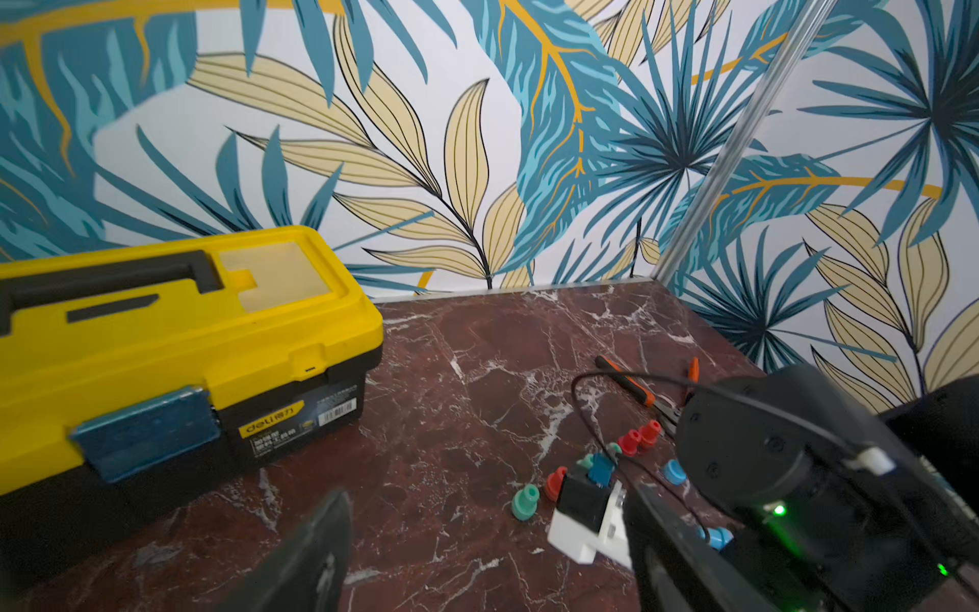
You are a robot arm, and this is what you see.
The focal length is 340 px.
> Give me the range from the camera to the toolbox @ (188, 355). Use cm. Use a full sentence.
From the viewpoint of this photo, the toolbox is 24.0 centimeters away.
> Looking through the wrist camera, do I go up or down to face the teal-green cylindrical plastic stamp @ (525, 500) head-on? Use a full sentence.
Going by the hand-eye camera, the hand must shift toward the teal-green cylindrical plastic stamp @ (525, 500) down.
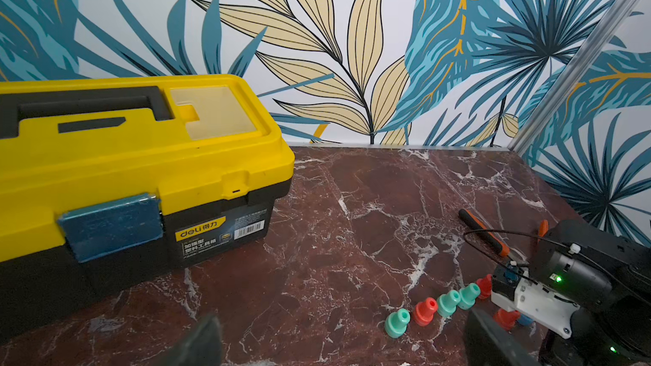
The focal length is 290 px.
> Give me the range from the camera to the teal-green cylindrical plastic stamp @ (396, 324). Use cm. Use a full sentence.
From the viewpoint of this photo, the teal-green cylindrical plastic stamp @ (396, 324) is 37.0 centimeters away.
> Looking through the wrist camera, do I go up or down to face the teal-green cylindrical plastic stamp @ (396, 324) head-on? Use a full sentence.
Going by the hand-eye camera, the hand must shift toward the teal-green cylindrical plastic stamp @ (396, 324) down.
